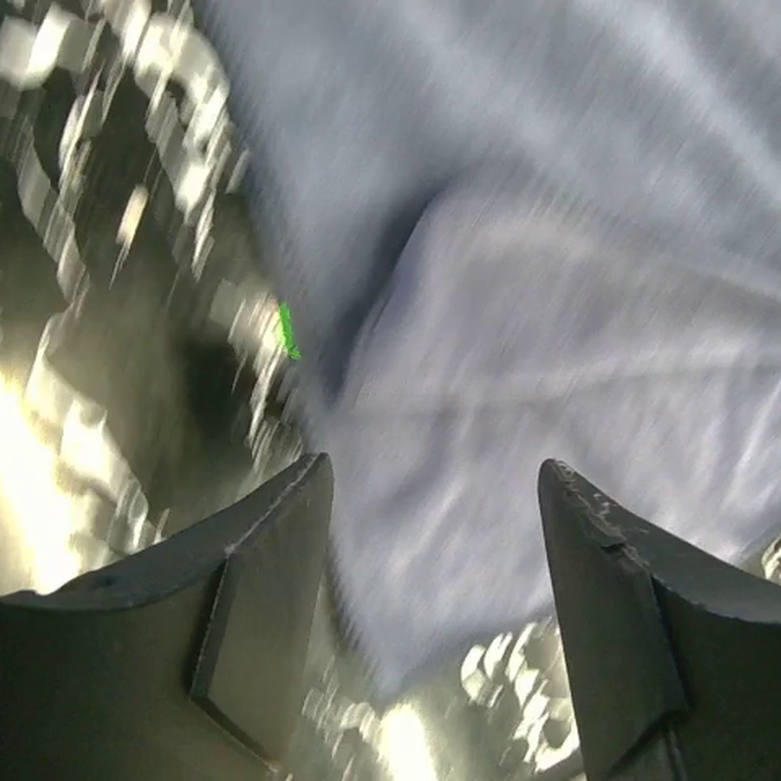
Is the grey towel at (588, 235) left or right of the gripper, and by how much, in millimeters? 58 mm right
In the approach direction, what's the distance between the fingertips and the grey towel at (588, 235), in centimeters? 12.9 cm
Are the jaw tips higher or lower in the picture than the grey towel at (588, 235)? lower
